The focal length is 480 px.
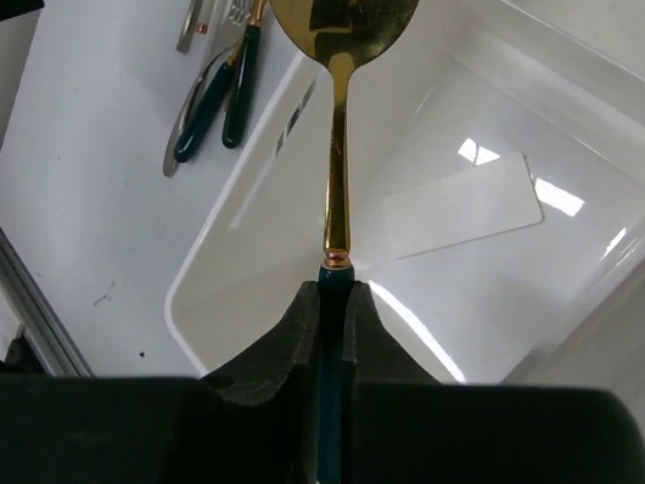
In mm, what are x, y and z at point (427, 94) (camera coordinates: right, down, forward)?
(56, -79, 250)

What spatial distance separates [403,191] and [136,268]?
0.840 ft

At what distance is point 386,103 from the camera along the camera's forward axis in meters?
0.241

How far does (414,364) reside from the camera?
0.084 m

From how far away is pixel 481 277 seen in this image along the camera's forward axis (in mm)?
233

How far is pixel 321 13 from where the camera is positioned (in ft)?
0.405

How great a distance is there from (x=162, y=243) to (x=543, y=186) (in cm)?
29.1

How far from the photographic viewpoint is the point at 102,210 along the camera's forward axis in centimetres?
44.2

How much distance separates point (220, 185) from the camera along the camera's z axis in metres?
0.350

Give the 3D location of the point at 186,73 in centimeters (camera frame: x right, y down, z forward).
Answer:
(-10.4, -13.0, 37.3)

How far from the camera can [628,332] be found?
7.64 inches

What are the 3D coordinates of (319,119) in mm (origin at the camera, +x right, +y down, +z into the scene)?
(-1, -57, 222)

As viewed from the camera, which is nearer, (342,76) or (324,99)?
(342,76)

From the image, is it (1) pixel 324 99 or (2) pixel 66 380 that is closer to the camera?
(2) pixel 66 380

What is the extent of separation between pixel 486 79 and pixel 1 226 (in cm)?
56.6

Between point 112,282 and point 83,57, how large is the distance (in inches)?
8.59

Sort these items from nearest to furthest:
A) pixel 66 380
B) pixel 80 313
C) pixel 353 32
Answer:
pixel 66 380 < pixel 353 32 < pixel 80 313

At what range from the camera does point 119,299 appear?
1.398ft

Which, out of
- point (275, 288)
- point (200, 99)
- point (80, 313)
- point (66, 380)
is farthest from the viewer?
point (80, 313)

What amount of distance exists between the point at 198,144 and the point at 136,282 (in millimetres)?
134

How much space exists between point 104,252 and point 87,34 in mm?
208

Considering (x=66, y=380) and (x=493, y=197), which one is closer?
(x=66, y=380)

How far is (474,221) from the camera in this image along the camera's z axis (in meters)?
0.235
